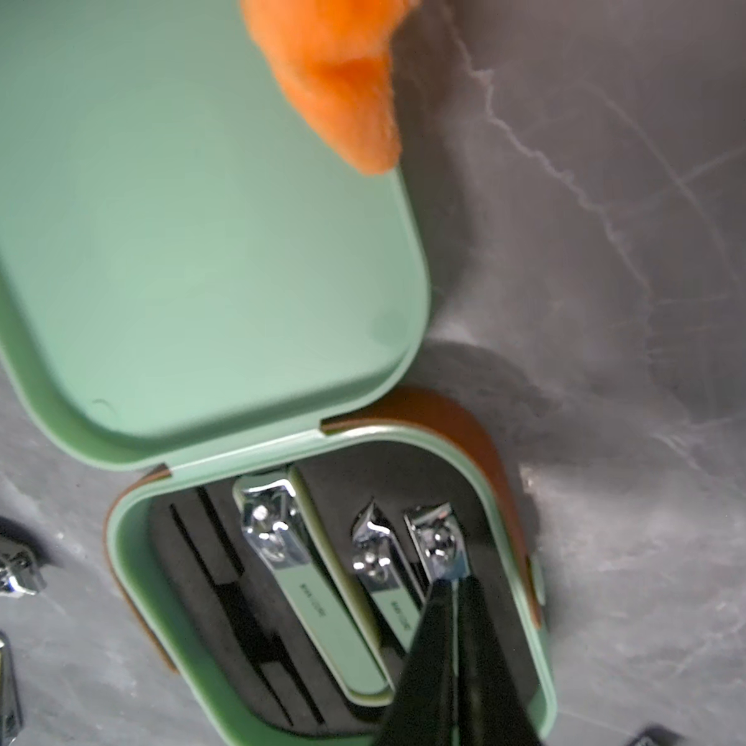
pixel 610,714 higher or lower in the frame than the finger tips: Lower.
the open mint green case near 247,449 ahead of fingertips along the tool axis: 2 cm.
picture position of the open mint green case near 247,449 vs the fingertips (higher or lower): Higher.
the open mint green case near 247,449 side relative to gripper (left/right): Left.
